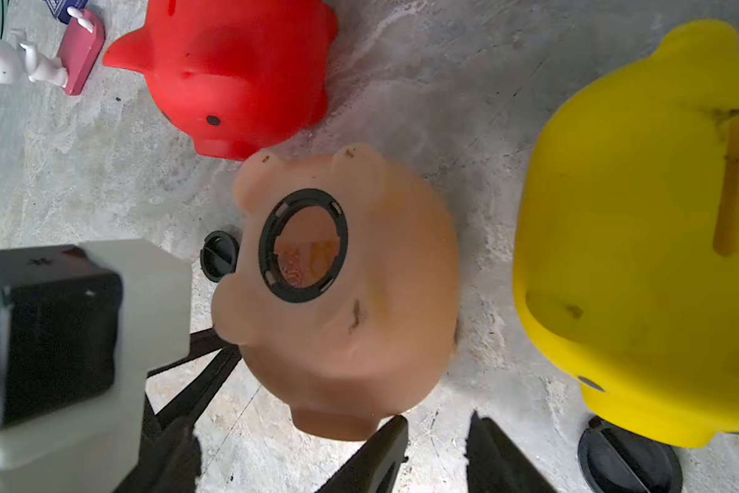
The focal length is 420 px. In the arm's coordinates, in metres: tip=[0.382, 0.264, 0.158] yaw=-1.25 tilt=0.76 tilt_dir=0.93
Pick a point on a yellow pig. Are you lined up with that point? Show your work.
Yellow pig: at (683, 255)
Going straight down, the gripper lands at: (422, 367)
Gap right in the picture ≈ 0.077 m
Gap up in the picture ≈ 0.041 m
Picture right, in the arm's axes = (cos(yaw), sin(yaw)) = (cos(-1.25), sin(-1.25)) = (0.315, -0.949)
Picture up, in the arm's axes = (-sin(yaw), cos(yaw)) = (0.949, 0.315)
Move = gap right × picture right + gap up × picture up = 0.077 × (0.315, -0.949) + 0.041 × (0.949, 0.315) = (0.063, -0.060) m
Goal = tip + move = (0.382, 0.264) + (0.063, -0.060) = (0.445, 0.204) m
Distance to move = √(0.063² + (-0.060)²) = 0.087 m
Lined up (within 0.02 m)? 0.087 ≥ 0.02, so no
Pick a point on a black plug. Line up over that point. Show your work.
Black plug: at (631, 471)
Going straight down, the gripper lands at: (422, 367)
Gap right in the picture ≈ 0.072 m
Gap up in the picture ≈ -0.045 m
Picture right, in the arm's axes = (cos(yaw), sin(yaw)) = (cos(-1.25), sin(-1.25)) = (0.315, -0.949)
Picture up, in the arm's axes = (-sin(yaw), cos(yaw)) = (0.949, 0.315)
Move = gap right × picture right + gap up × picture up = 0.072 × (0.315, -0.949) + (-0.045) × (0.949, 0.315) = (-0.020, -0.083) m
Goal = tip + move = (0.382, 0.264) + (-0.020, -0.083) = (0.362, 0.181) m
Distance to move = √((-0.020)² + (-0.083)²) = 0.085 m
Lined up before moving (within 0.02 m)? 0.085 ≥ 0.02, so no
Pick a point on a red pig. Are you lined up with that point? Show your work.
Red pig: at (237, 39)
Going straight down, the gripper lands at: (422, 367)
Gap right in the picture ≈ -0.080 m
Gap up in the picture ≈ 0.138 m
Picture right, in the arm's axes = (cos(yaw), sin(yaw)) = (cos(-1.25), sin(-1.25)) = (0.315, -0.949)
Picture up, in the arm's axes = (-sin(yaw), cos(yaw)) = (0.949, 0.315)
Move = gap right × picture right + gap up × picture up = -0.080 × (0.315, -0.949) + 0.138 × (0.949, 0.315) = (0.106, 0.119) m
Goal = tip + move = (0.382, 0.264) + (0.106, 0.119) = (0.488, 0.383) m
Distance to move = √(0.106² + 0.119²) = 0.159 m
Lined up (within 0.02 m)? 0.159 ≥ 0.02, so no
